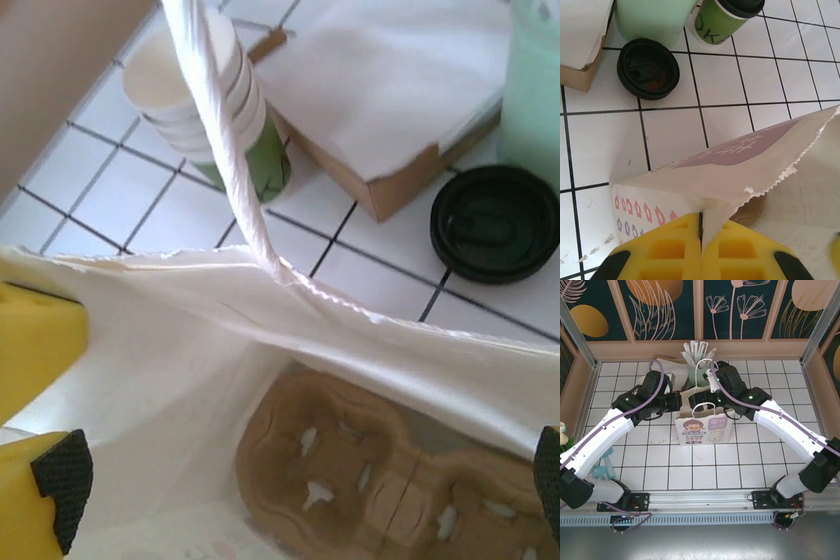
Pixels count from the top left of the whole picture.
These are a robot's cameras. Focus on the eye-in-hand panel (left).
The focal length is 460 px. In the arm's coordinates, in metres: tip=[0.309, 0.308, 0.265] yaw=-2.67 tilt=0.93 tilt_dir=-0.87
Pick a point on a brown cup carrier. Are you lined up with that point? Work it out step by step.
Brown cup carrier: at (394, 478)
Going straight down, the gripper lands at: (410, 480)
Gap right in the picture ≈ -0.010 m
Gap up in the picture ≈ 0.001 m
Picture right, in the arm's axes = (cos(yaw), sin(yaw)) = (cos(-2.67), sin(-2.67)) = (-0.891, -0.454)
Picture up, in the arm's axes = (-sin(yaw), cos(yaw)) = (0.454, -0.891)
Move = gap right * picture right + gap up * picture up = -0.010 * (-0.891, -0.454) + 0.001 * (0.454, -0.891) = (0.009, 0.004) m
Target = tip + move = (0.309, 0.308) + (0.009, 0.004) = (0.318, 0.312) m
Length of the move = sqrt(0.009^2 + 0.004^2) = 0.010 m
Lined up (within 0.02 m)? 0.010 < 0.02, so yes
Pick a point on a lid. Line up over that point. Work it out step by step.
Lid: at (497, 222)
Going straight down, the gripper lands at: (410, 480)
Gap right in the picture ≈ 0.080 m
Gap up in the picture ≈ 0.177 m
Picture right, in the arm's axes = (cos(yaw), sin(yaw)) = (cos(-2.67), sin(-2.67)) = (-0.891, -0.454)
Picture up, in the arm's axes = (-sin(yaw), cos(yaw)) = (0.454, -0.891)
Move = gap right * picture right + gap up * picture up = 0.080 * (-0.891, -0.454) + 0.177 * (0.454, -0.891) = (0.009, -0.194) m
Target = tip + move = (0.309, 0.308) + (0.009, -0.194) = (0.318, 0.114) m
Length of the move = sqrt(0.009^2 + (-0.194)^2) = 0.194 m
Lined up to begin with (within 0.02 m)? 0.194 >= 0.02, so no
